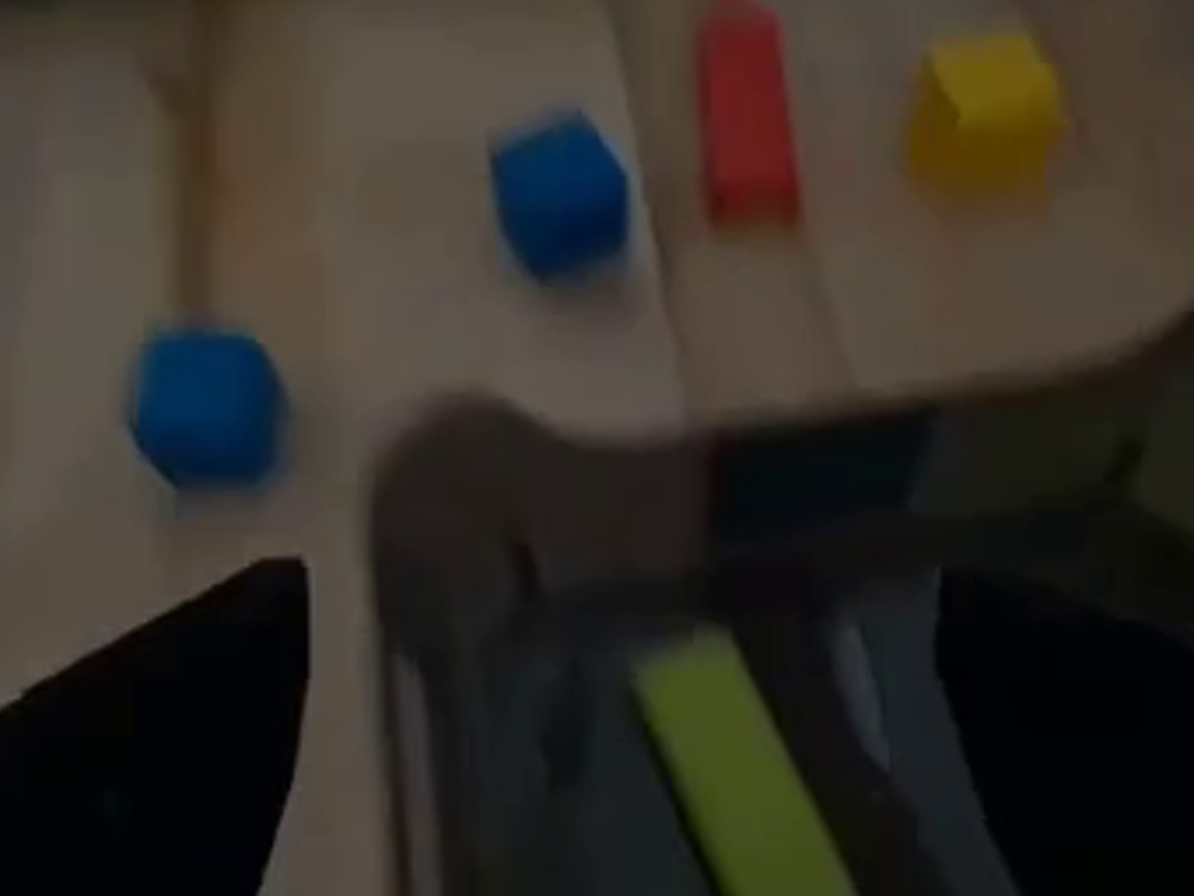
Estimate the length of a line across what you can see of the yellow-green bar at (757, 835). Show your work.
Actual span ≈ 2.5 cm
Edges: (706, 859), (818, 808)
Span in the image = √((818 − 706)² + (859 − 808)²) = 123 px
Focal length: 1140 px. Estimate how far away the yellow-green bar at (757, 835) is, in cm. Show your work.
Depth = focal length × actual span ÷ span in the image = 1140 × 2.5 ÷ 123 = 23.2 cm
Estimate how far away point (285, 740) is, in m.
0.098
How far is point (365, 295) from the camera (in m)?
0.333
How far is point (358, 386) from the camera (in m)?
0.317
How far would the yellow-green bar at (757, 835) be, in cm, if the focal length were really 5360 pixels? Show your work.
Depth = focal length × actual span ÷ span in the image = 5360 × 2.5 ÷ 123 = 108.9 cm
